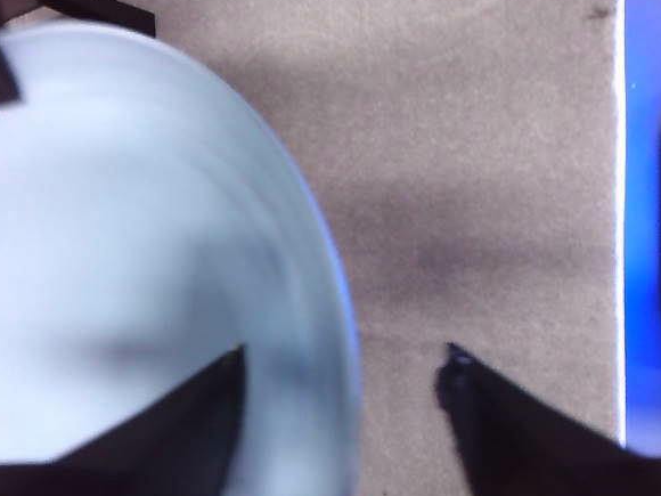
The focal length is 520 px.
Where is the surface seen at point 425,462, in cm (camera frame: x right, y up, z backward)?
(5.2, -11.7, -28.0)

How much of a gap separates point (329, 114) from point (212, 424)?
212 mm

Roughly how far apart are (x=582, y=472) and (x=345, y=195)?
0.226m

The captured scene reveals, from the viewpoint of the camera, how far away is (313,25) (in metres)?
0.284

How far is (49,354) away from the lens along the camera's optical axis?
0.167m

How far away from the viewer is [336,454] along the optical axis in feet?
0.470

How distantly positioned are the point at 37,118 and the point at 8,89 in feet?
0.035

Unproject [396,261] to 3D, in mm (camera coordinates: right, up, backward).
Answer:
(35, -7, -275)

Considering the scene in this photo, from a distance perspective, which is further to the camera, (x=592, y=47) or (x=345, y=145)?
(x=345, y=145)

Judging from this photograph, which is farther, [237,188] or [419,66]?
[419,66]

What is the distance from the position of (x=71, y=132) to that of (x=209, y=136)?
45 mm

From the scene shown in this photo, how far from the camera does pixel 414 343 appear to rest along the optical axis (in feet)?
0.901

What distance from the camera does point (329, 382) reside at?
14.6 centimetres

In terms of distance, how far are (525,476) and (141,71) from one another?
0.474ft

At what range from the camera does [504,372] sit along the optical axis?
9.93 inches

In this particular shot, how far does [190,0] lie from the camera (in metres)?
0.326

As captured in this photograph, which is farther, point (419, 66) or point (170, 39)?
point (170, 39)

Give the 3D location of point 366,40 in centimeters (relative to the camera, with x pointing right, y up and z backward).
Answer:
(1.9, 10.7, -26.9)

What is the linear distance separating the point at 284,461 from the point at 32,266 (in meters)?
0.101

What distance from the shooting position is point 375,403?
0.291 metres

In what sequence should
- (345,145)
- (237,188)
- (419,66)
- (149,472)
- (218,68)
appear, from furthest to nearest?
(218,68) → (345,145) → (419,66) → (237,188) → (149,472)

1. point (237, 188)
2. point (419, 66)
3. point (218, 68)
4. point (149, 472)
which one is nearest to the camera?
point (149, 472)

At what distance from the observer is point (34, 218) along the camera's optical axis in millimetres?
168
